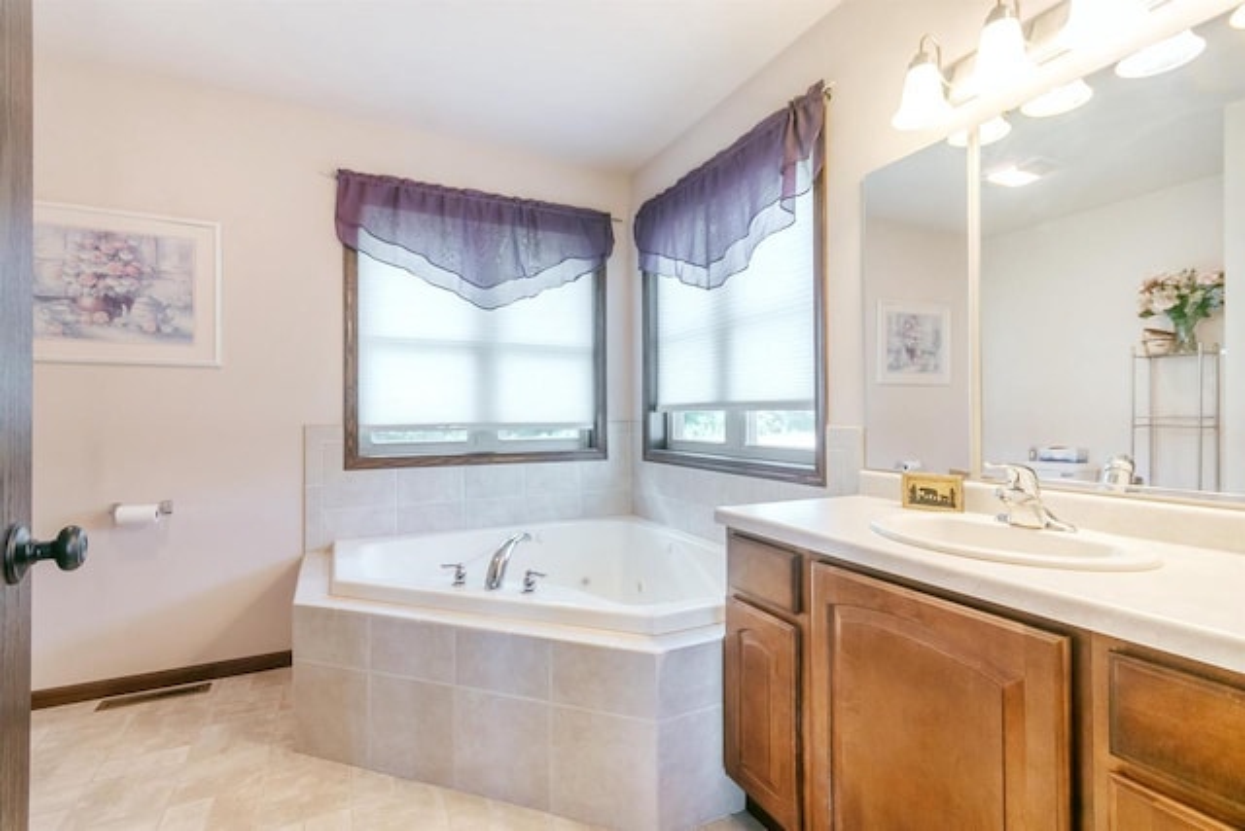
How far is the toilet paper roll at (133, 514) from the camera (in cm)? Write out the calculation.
Opposite edges: (112, 514), (160, 514)
True size: about 18.1 cm
Size in the image = 160 - 112 = 48 px
Focal length: about 560 px
Depth = focal length * true size / size in the image = 560 * 18.1 / 48 = 211.2 cm
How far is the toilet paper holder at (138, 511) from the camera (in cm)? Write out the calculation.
Opposite edges: (111, 515), (173, 511)
True size: about 24.2 cm
Size in the image = sqrt((173 - 111)^2 + (515 - 511)^2) = 62 px
Depth = focal length * true size / size in the image = 560 * 24.2 / 62 = 218.6 cm
